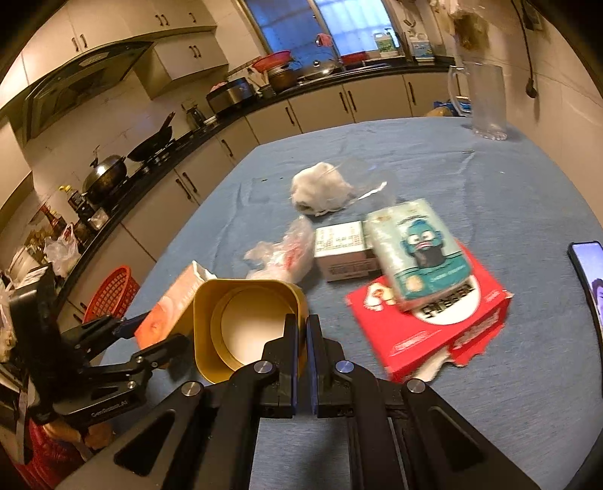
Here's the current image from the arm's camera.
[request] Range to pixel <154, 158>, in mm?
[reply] 1014 mm
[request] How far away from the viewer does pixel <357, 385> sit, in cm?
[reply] 6.5 cm
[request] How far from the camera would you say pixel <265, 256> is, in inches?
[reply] 8.0 in
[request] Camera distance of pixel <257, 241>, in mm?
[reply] 289 mm
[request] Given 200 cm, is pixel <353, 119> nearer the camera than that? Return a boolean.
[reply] true
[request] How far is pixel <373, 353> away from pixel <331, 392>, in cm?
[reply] 9.7 cm
